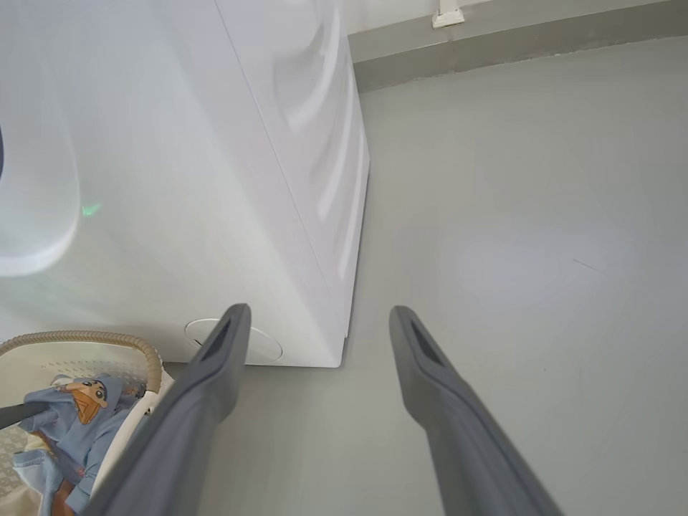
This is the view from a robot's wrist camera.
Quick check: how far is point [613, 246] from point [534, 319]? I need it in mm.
134 millimeters.

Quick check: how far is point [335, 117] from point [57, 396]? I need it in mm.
410 millimeters.

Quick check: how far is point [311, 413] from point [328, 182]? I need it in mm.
235 millimeters.

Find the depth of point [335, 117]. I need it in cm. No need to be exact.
39 centimeters.

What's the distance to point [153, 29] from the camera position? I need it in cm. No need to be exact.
13 centimeters.

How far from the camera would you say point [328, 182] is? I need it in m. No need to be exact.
0.35 meters.

